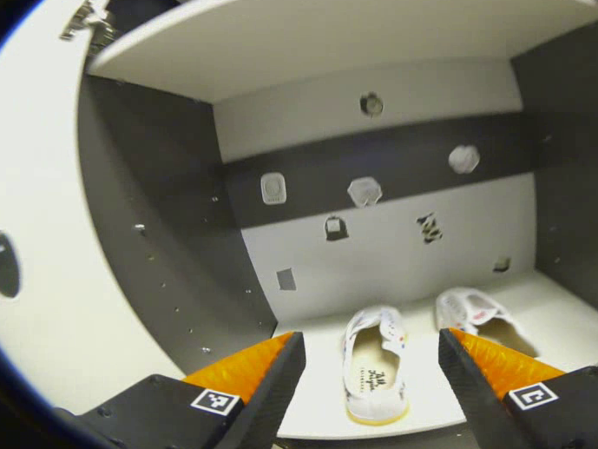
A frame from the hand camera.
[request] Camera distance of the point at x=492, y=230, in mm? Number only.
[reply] 368
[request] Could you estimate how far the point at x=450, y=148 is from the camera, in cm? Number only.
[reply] 34.6
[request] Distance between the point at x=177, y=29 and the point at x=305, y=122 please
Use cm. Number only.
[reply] 25.1
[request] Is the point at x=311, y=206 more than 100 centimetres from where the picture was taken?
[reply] no
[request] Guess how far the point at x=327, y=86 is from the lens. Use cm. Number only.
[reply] 35.6
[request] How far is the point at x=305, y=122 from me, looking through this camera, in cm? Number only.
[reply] 37.7
